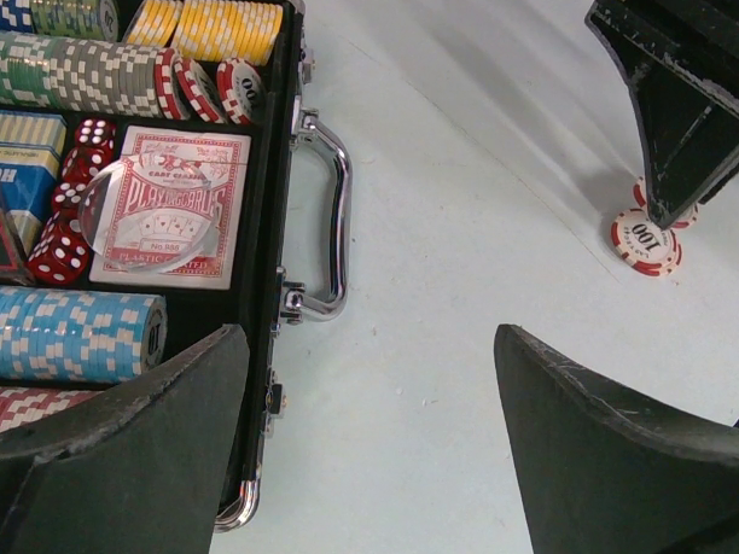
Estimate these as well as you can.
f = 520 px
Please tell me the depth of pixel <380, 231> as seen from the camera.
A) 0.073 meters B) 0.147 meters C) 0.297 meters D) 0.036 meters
C)
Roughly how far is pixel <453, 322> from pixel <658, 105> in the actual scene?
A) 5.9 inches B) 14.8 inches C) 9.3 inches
A)
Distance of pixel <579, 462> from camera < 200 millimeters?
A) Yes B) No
A)
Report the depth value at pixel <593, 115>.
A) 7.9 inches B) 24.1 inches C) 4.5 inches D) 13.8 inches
D)
